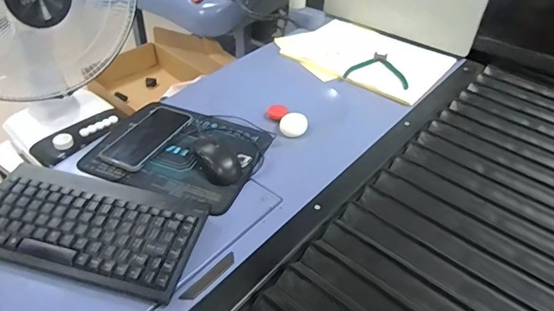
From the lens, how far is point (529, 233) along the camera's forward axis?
58.8cm

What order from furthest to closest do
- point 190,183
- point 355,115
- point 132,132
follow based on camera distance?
point 355,115
point 132,132
point 190,183

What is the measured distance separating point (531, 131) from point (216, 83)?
23.03 inches

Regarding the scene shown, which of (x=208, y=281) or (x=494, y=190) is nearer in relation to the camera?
(x=208, y=281)

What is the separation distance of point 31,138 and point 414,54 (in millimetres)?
957

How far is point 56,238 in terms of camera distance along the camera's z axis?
481 mm

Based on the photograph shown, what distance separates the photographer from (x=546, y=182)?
2.216 ft

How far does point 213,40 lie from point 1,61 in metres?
0.891

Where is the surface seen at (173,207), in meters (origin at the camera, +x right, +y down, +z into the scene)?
(-0.140, 0.071, 0.539)

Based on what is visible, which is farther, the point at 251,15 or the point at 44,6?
the point at 251,15

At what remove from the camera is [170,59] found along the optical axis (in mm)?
1428

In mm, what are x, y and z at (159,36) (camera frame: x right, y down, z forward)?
(-413, -414, 1428)

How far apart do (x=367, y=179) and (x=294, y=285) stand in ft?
0.713

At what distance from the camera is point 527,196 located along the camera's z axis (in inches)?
25.35

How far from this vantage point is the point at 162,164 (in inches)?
24.65

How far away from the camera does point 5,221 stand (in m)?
0.493

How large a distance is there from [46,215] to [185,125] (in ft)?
0.877

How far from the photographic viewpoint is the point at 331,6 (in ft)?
3.490

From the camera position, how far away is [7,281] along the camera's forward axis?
0.443 m

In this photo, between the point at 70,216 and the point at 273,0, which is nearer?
the point at 70,216

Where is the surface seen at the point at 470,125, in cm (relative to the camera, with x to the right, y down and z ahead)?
(34.7, -5.4, 77.4)

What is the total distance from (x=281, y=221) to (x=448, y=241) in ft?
0.731

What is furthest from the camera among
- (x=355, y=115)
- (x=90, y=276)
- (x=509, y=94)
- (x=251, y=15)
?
(x=251, y=15)
